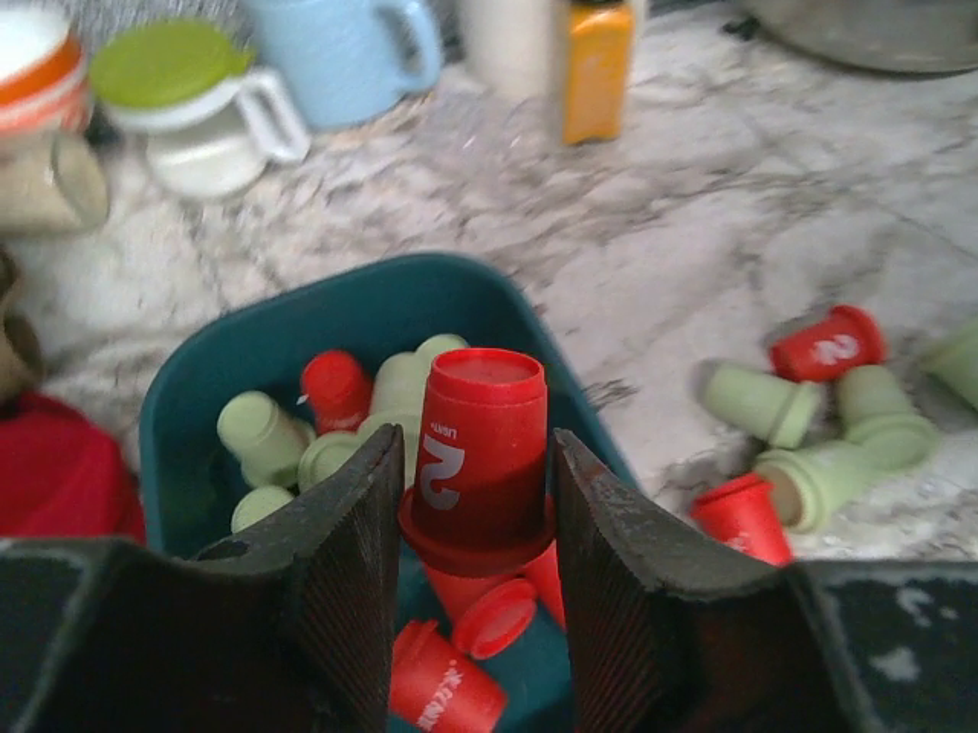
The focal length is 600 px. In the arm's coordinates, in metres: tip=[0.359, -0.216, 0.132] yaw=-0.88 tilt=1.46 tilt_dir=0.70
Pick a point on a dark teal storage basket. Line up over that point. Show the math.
Dark teal storage basket: pixel (375, 312)
Spot straight below the gripper: (463, 440)
Error right in the image ≈ -0.051 m
Error up in the image ≈ 0.110 m
Image right, in the arm's axes = (cos(yaw), sin(yaw)) = (cos(-0.88), sin(-0.88)) = (0.637, -0.771)
Image up, in the arm's axes = (-sin(yaw), cos(yaw)) = (0.771, 0.637)
Move = error right × image right + error up × image up = -0.051 × (0.637, -0.771) + 0.110 × (0.771, 0.637) = (0.052, 0.109) m
New position = tip + move = (0.359, -0.216) + (0.052, 0.109) = (0.411, -0.107) m
Length of the move = √(0.052² + 0.109²) = 0.121 m
Lined up before moving (within 0.02 m)? 0.121 ≥ 0.02, so no
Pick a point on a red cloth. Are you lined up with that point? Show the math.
Red cloth: pixel (66, 480)
Spot straight below the gripper: (463, 440)
Error right in the image ≈ -0.186 m
Error up in the image ≈ 0.036 m, ignoring height (the point only appears below the landing spot because of the viewpoint)
Image right, in the arm's axes = (cos(yaw), sin(yaw)) = (cos(-0.88), sin(-0.88)) = (0.637, -0.771)
Image up, in the arm's axes = (-sin(yaw), cos(yaw)) = (0.771, 0.637)
Move = error right × image right + error up × image up = -0.186 × (0.637, -0.771) + 0.036 × (0.771, 0.637) = (-0.091, 0.166) m
New position = tip + move = (0.359, -0.216) + (-0.091, 0.166) = (0.268, -0.050) m
Length of the move = √((-0.091)² + 0.166²) = 0.189 m
Lined up (within 0.02 m)? 0.189 ≥ 0.02, so no
